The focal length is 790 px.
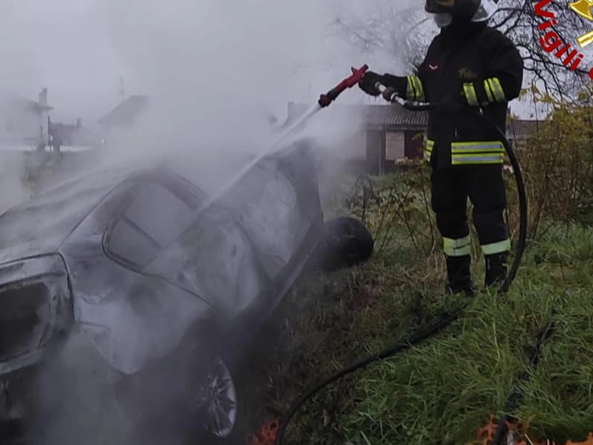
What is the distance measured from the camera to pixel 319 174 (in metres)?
6.47

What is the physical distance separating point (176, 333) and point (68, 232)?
2.40ft

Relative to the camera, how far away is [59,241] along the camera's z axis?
3787 mm

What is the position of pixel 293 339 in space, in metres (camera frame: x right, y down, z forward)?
(-0.02, 0.76, 5.11)

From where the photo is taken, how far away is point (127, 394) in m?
3.55

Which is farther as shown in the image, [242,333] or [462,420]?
[242,333]

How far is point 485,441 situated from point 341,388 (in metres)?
1.17

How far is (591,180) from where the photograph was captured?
8121 mm

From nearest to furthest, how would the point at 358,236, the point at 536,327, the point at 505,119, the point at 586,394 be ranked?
the point at 586,394
the point at 536,327
the point at 505,119
the point at 358,236

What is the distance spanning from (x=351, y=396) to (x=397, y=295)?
1156mm

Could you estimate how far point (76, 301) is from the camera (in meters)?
3.51

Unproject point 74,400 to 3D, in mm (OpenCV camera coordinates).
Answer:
(-991, 793, 3454)

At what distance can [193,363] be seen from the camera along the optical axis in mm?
3968

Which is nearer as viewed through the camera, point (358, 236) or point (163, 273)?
point (163, 273)

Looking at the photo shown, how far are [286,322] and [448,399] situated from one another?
1.71 metres

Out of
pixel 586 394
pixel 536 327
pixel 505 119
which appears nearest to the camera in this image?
pixel 586 394

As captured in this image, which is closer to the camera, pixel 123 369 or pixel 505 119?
pixel 123 369

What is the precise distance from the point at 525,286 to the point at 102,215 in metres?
2.53

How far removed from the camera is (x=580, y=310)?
4.17 metres

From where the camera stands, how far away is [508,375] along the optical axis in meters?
3.69

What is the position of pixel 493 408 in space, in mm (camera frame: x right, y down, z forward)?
(872, 825, 3511)

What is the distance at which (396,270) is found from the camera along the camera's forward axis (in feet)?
20.5

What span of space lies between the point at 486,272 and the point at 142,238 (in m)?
2.18
